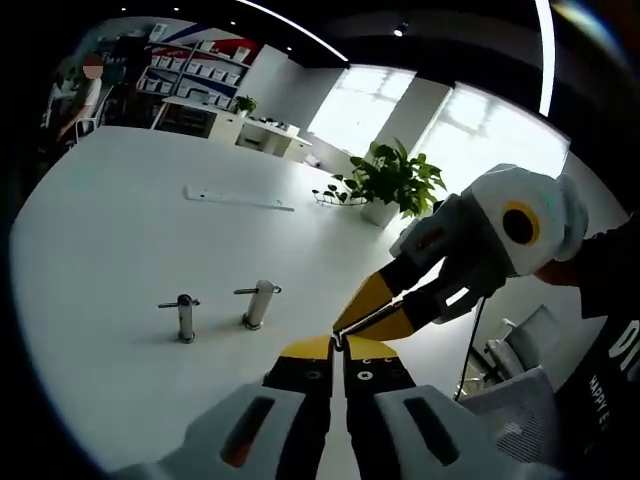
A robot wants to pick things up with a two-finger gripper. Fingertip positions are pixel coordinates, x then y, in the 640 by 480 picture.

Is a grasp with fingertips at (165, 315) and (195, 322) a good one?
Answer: No

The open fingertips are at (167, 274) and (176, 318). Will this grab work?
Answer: No

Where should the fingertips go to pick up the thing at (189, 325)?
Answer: [[176, 296], [188, 346]]

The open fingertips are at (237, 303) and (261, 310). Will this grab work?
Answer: No

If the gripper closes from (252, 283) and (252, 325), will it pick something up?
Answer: Yes

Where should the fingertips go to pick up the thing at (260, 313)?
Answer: [[219, 301], [285, 308]]

